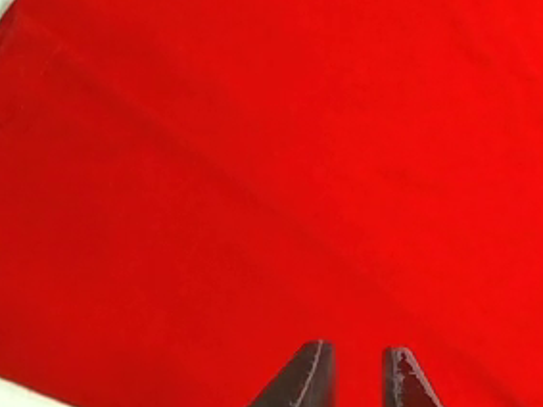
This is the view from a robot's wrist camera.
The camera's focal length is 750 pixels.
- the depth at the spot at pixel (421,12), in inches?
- Approximately 14.2 in
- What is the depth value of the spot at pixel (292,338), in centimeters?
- Approximately 32.2 cm
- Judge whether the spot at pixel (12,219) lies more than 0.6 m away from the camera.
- No
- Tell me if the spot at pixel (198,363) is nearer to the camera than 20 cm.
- No
